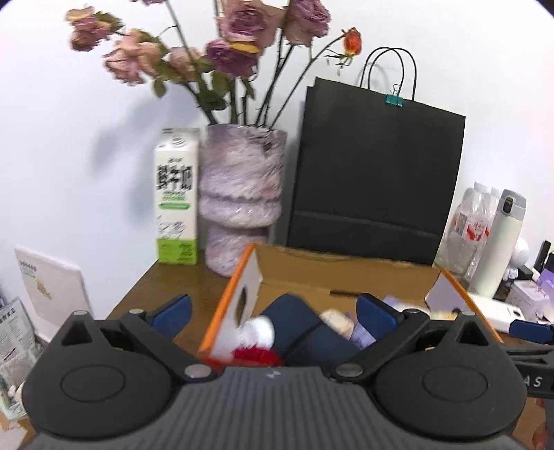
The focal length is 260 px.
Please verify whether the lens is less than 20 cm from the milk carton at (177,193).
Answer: no
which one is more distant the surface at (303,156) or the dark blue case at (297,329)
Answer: the surface at (303,156)
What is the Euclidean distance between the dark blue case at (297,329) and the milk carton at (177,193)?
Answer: about 28.0 cm
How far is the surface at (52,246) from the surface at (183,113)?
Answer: about 60.0 cm
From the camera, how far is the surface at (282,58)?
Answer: about 27.4 cm
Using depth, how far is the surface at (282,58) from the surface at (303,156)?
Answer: about 14.2 cm
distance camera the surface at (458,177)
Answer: about 44.4 cm
